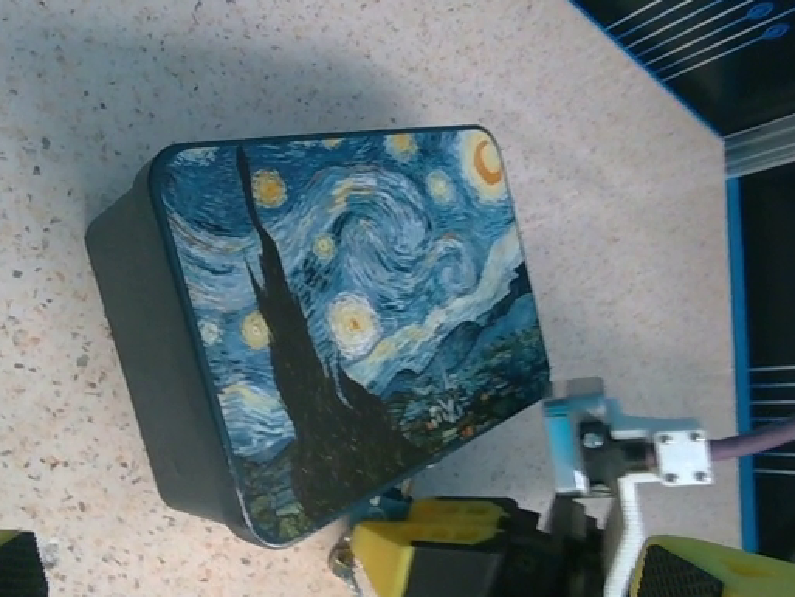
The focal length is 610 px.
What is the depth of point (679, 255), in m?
0.57
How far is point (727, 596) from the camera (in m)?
0.07
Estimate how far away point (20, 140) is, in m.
0.22
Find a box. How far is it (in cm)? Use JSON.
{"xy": [357, 315], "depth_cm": 21.5}
